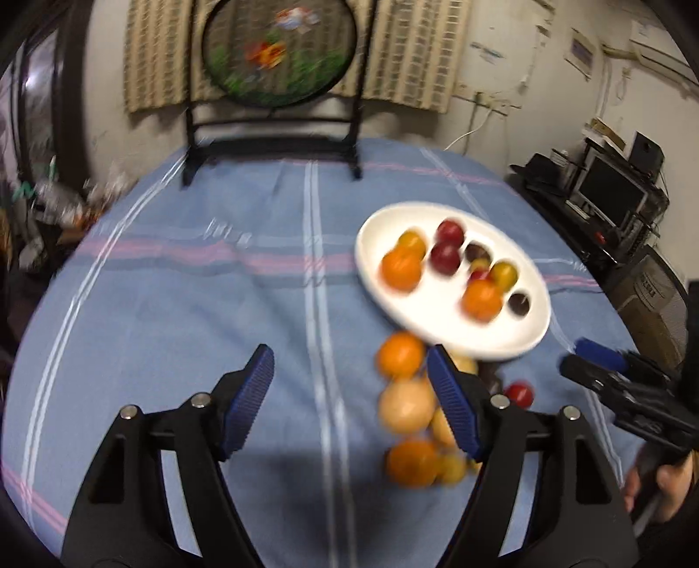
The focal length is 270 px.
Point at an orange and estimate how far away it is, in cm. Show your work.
Position in the image: (401, 354)
Edges: (385, 377), (416, 336)
Span in the image = sqrt((416 - 385)^2 + (377 - 336)^2) = 51 px
Physical span: about 4.2 cm
Distance from the camera = focal length * physical span / span in the image = 270 * 4.2 / 51 = 22.2 cm
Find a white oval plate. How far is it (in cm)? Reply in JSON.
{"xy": [430, 312], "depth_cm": 27.2}
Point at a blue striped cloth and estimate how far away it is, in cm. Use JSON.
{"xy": [171, 292], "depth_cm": 23.9}
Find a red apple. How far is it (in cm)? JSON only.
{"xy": [445, 257], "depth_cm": 29.9}
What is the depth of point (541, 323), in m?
0.25
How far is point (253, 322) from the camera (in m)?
0.23
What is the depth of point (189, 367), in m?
0.19
